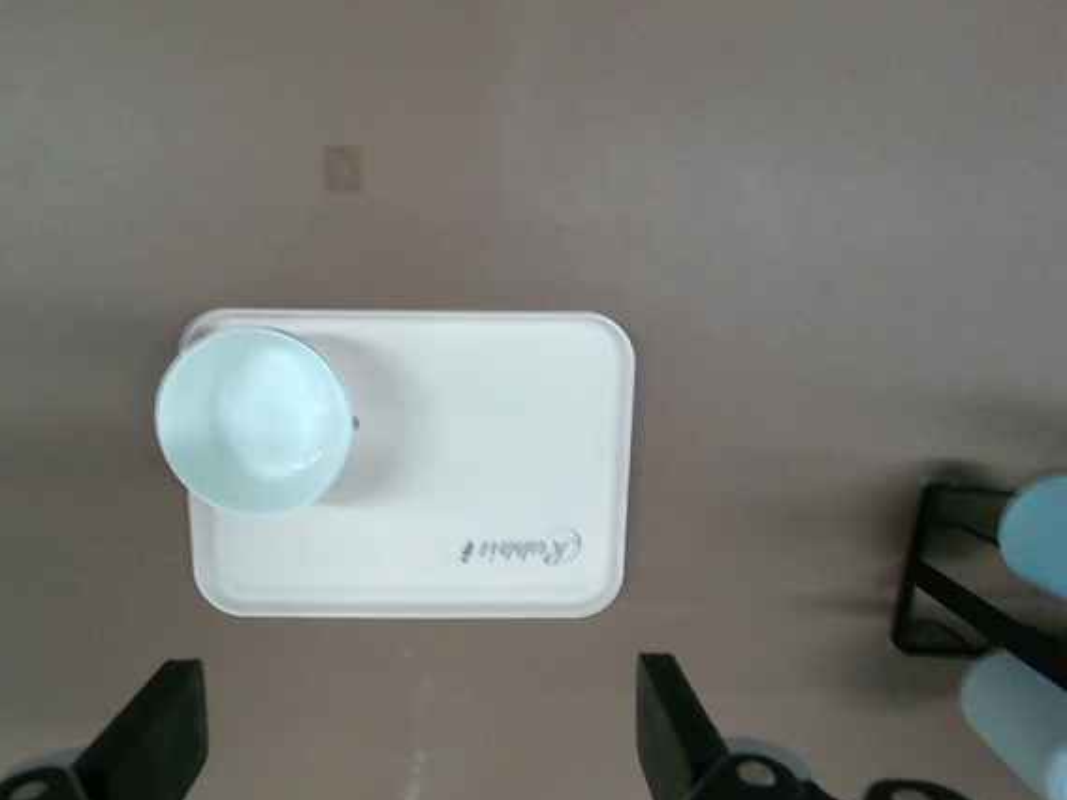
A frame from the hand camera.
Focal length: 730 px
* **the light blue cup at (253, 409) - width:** 12cm.
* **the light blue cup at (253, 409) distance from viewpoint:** 49cm.
